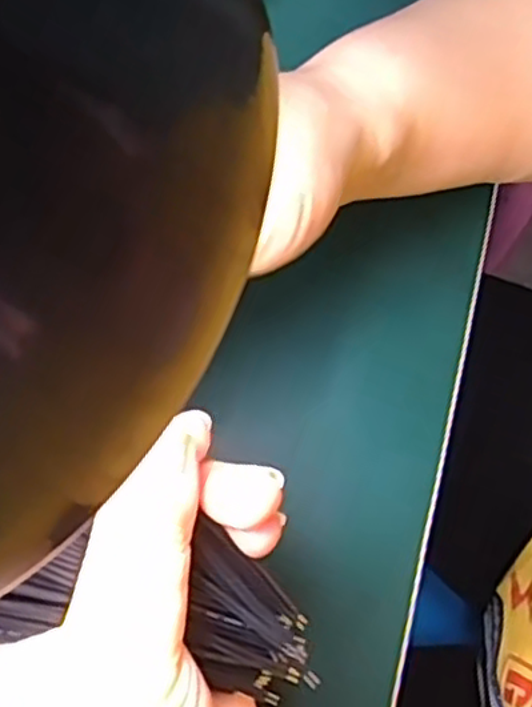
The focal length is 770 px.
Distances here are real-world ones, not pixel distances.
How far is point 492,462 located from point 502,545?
0.045 m

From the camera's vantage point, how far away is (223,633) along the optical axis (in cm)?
18.3

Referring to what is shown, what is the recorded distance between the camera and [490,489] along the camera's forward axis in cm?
49.3

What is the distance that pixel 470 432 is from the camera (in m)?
0.495

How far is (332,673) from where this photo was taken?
0.256 metres

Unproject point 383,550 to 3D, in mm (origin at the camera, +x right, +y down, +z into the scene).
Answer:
(35, 60, 268)

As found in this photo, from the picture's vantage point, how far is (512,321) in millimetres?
488

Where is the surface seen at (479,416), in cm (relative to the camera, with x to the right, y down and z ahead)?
(12.4, 3.2, 49.5)

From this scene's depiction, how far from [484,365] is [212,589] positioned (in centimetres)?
34.4

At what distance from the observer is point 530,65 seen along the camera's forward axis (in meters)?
0.237

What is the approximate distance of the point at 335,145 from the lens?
0.608 feet

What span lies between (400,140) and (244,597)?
0.400ft

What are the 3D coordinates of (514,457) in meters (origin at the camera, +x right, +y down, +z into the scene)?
(0.142, 0.055, 0.494)

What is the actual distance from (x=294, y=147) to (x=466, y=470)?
352mm

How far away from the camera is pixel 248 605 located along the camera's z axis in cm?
18.3

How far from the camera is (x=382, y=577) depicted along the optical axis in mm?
266
